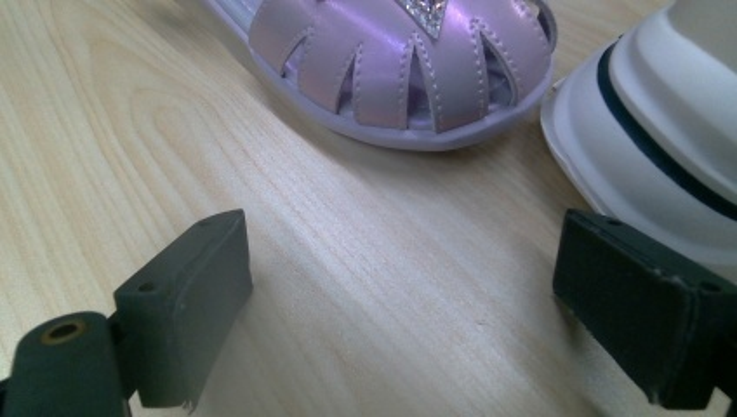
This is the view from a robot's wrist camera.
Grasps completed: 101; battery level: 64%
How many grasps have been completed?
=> 101 grasps
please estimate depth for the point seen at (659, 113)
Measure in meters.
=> 0.081 m, roughly.
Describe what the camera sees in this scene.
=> A shiny lilac sandal with cut-out straps and a glittery decoration rests on a light wood-grain surface. To its right is part of a smooth white object with a dark band around it. Two dark gripper jaws reach in from the lower left and lower right, with open space between them.
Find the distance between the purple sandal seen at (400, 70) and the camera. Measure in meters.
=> Maybe 0.098 m.
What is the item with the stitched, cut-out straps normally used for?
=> Wearing on a foot.
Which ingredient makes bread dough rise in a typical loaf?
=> Yeast
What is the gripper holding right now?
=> Nothing, the jaws are empty.
